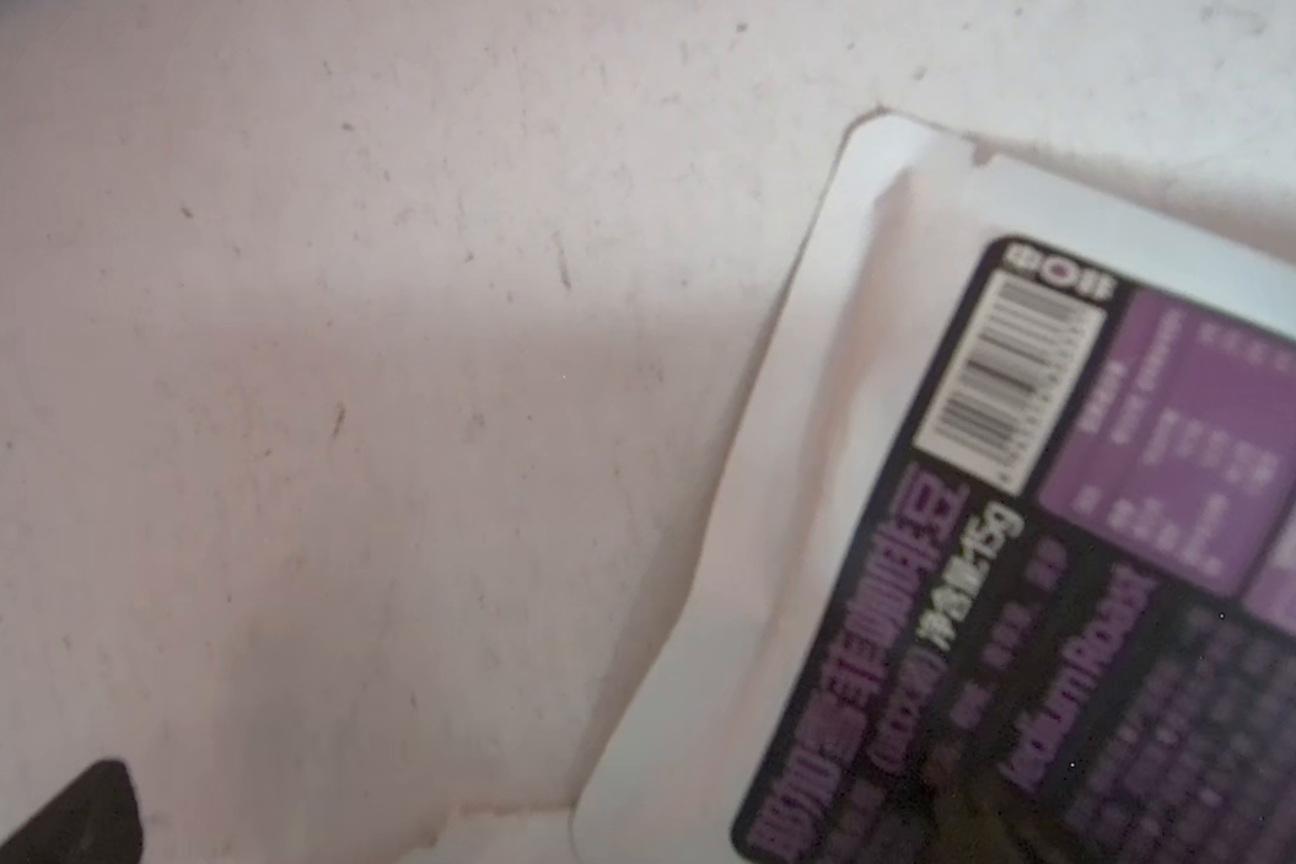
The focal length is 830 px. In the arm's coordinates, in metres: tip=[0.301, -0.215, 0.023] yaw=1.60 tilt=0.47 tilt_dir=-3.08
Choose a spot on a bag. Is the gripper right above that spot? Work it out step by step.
Bag: pixel (1178, 548)
Going straight down, the gripper lands at: (532, 758)
Gap right in the image: about 0.072 m
Gap up in the image: about 0.029 m
Image right, in the arm's axes = (cos(yaw), sin(yaw)) = (cos(1.60), sin(1.60)) = (-0.029, 1.000)
Image up, in the arm's axes = (-sin(yaw), cos(yaw)) = (-1.000, -0.029)
Move = gap right * image right + gap up * image up = 0.072 * (-0.029, 1.000) + 0.029 * (-1.000, -0.029) = (-0.031, 0.071) m
New position = tip + move = (0.301, -0.215) + (-0.031, 0.071) = (0.270, -0.144) m
Distance to move = sqrt((-0.031)^2 + 0.071^2) = 0.077 m
Lined up (within 0.02 m)? 0.077 >= 0.02, so no
